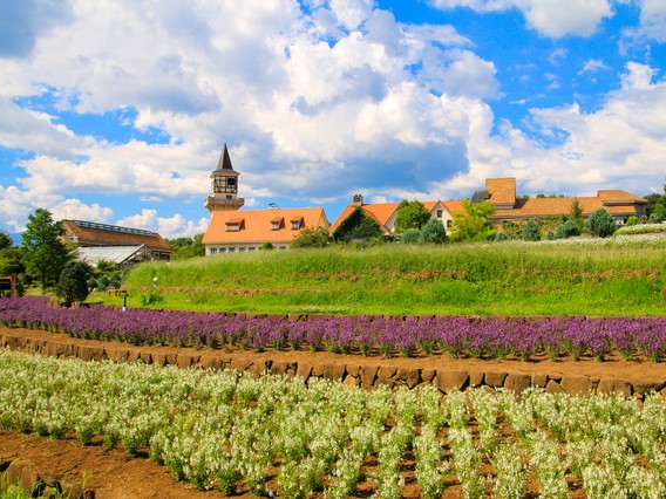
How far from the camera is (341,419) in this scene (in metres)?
6.60

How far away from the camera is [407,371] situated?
7.95 m

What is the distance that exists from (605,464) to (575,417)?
0.99 meters

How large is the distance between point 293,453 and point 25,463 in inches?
97.1

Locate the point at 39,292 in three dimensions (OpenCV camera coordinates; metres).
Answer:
(-22.38, 3.27, 45.55)

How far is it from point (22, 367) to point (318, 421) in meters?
6.38

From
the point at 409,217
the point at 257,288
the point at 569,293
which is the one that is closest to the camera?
the point at 569,293

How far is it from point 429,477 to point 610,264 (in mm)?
13980

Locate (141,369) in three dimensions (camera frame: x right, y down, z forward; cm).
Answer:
(-301, 189, 936)

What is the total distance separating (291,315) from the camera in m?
13.5

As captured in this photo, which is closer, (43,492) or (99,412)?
(43,492)

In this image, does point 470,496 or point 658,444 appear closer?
point 470,496

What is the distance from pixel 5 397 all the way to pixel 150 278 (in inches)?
777

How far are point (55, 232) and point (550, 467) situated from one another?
45887mm

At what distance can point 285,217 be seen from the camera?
68.2m

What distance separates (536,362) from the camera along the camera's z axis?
8851mm

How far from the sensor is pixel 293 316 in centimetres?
1332

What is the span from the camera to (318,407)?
6.93m

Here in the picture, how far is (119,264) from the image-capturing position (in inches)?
2334

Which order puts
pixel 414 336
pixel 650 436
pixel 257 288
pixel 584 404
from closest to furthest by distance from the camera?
pixel 650 436 < pixel 584 404 < pixel 414 336 < pixel 257 288

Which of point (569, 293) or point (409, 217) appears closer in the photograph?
point (569, 293)

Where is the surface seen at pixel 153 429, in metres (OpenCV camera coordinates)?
(-1.91, 1.91, 6.31)

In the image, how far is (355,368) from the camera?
8.40 meters
